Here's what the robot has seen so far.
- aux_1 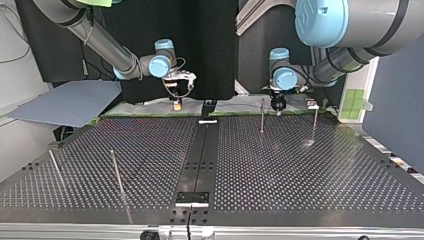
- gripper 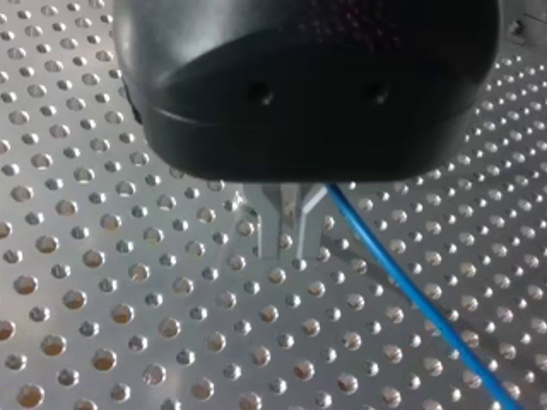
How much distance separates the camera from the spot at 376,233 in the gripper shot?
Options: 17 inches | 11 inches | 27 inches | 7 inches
11 inches
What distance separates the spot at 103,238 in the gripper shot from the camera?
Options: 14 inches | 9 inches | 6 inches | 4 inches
9 inches
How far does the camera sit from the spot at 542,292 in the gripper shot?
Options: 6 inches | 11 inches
11 inches
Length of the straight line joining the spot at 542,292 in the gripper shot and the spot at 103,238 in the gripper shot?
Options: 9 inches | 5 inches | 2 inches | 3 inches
9 inches
